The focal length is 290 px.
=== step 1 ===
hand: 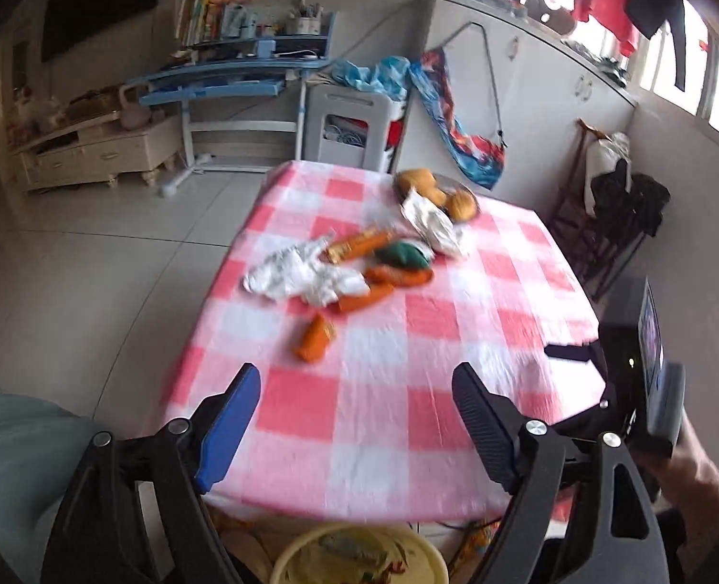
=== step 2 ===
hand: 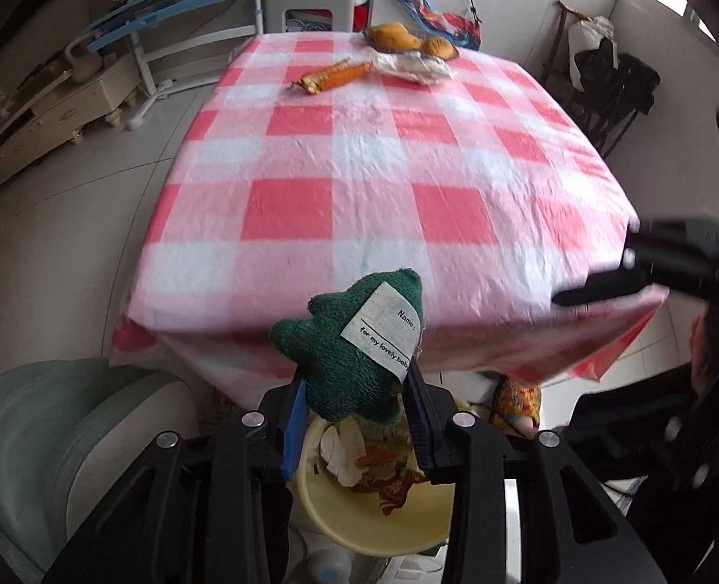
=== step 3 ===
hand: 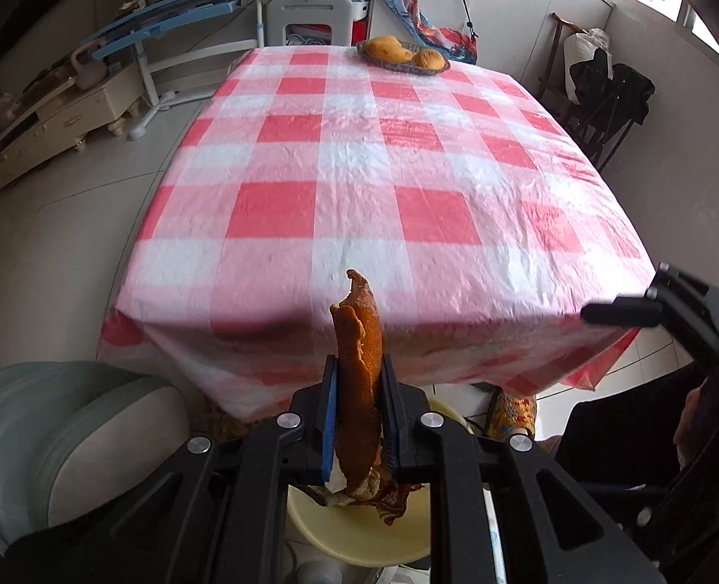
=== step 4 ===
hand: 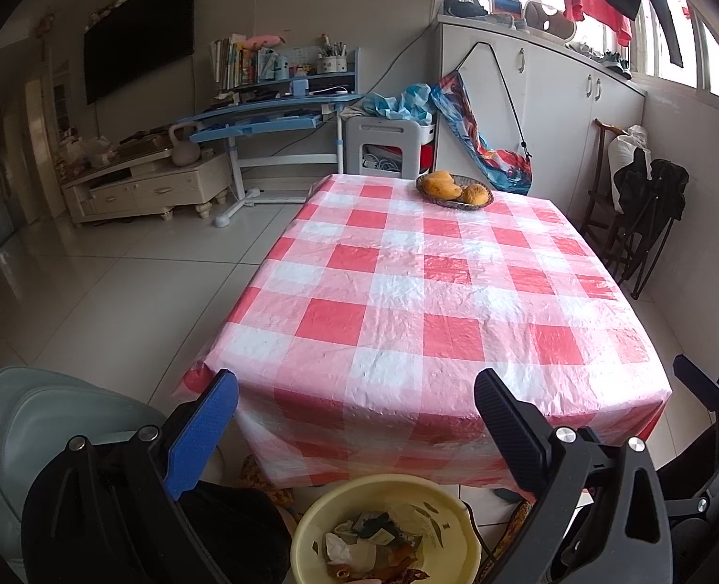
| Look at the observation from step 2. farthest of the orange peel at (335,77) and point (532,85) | Point (532,85). |
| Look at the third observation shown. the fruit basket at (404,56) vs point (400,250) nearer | Point (400,250). |
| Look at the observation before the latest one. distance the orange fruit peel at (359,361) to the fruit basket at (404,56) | 43.6 cm. |
